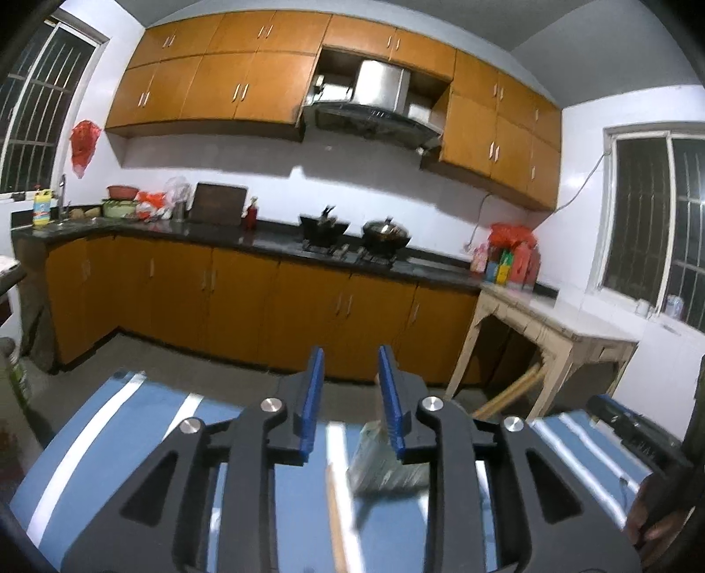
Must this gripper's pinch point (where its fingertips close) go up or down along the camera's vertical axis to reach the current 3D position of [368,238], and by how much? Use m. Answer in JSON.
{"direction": "up", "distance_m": 0.341}

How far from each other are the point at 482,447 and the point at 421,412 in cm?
2.4

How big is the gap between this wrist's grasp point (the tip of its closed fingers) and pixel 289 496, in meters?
0.304

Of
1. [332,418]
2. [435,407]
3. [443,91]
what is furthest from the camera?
[443,91]

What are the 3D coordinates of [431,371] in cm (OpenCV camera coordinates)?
(51.7, 54.7, 165.9)

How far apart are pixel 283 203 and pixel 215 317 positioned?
36.36 inches

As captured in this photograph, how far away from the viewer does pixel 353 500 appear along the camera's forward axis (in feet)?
0.973

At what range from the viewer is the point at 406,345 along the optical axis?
1582 mm

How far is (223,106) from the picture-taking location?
4.159 feet

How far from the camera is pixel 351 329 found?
4.967ft

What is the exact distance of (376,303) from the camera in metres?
1.488

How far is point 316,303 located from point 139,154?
79.24 inches

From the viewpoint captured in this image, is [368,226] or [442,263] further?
[442,263]

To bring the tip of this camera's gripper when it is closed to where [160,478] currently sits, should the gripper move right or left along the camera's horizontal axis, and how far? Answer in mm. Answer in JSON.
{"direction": "left", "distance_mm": 54}

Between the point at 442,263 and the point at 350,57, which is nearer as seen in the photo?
the point at 350,57

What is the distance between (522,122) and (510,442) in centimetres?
228.2

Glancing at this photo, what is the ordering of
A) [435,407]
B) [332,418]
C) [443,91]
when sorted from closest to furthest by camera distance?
[435,407] → [332,418] → [443,91]

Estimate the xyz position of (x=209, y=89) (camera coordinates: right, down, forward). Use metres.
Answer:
(-0.925, -1.282, 1.215)

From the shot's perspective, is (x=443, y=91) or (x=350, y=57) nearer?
(x=350, y=57)

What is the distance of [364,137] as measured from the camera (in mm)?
1754

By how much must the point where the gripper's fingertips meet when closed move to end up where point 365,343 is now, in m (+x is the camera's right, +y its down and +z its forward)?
(0.081, 0.287, 1.417)

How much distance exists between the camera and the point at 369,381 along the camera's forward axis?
1.679 m

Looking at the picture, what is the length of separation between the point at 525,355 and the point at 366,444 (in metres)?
1.958

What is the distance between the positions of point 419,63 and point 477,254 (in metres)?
1.521

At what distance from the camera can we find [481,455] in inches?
2.73

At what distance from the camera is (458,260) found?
6.757 ft

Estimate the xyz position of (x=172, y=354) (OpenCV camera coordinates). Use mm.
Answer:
(-1144, 427, 1409)
